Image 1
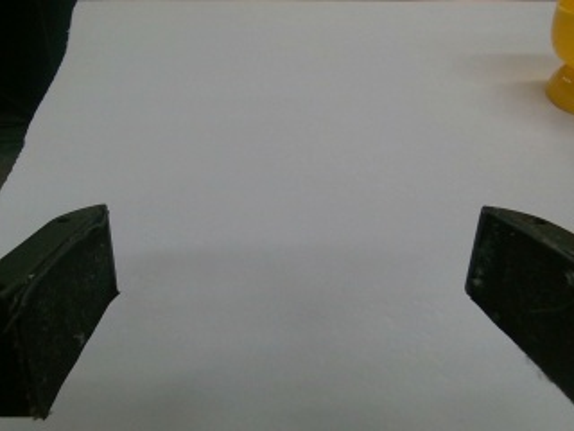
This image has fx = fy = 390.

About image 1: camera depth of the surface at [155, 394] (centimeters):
13
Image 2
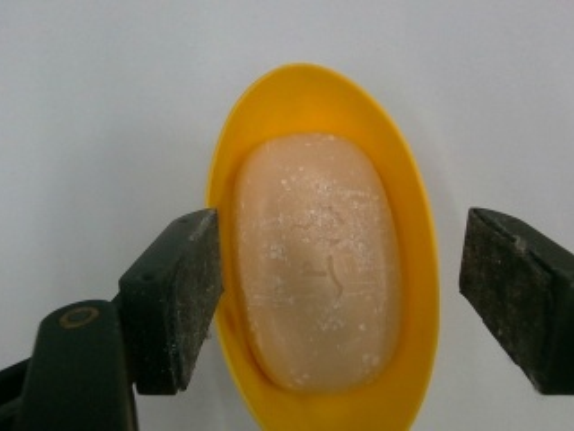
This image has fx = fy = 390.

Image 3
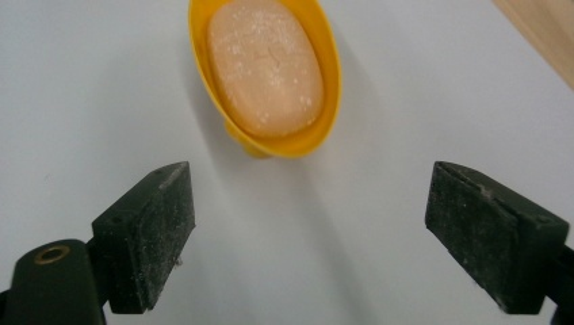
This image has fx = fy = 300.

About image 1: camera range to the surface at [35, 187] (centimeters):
19
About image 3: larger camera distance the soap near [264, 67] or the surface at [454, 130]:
surface at [454, 130]
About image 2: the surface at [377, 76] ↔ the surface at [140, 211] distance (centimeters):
13
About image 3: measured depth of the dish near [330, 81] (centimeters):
16
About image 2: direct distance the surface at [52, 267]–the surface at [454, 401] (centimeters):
18
